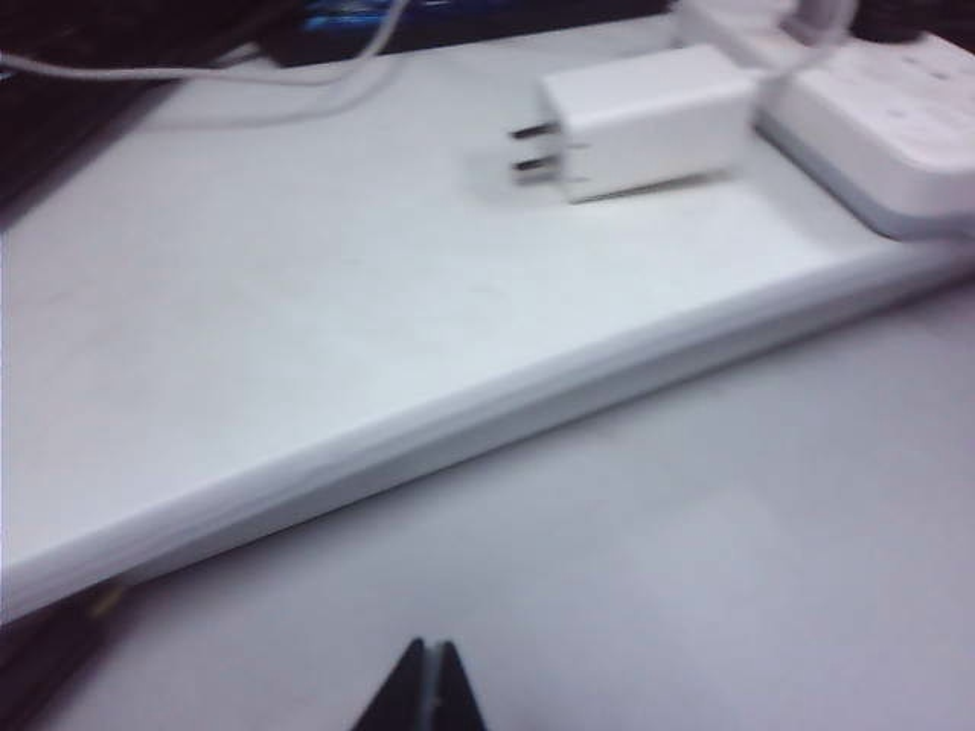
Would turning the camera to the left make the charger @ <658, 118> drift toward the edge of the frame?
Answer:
yes
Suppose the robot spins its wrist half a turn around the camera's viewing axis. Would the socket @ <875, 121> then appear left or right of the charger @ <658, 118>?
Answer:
left
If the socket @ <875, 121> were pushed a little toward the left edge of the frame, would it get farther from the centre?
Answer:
no
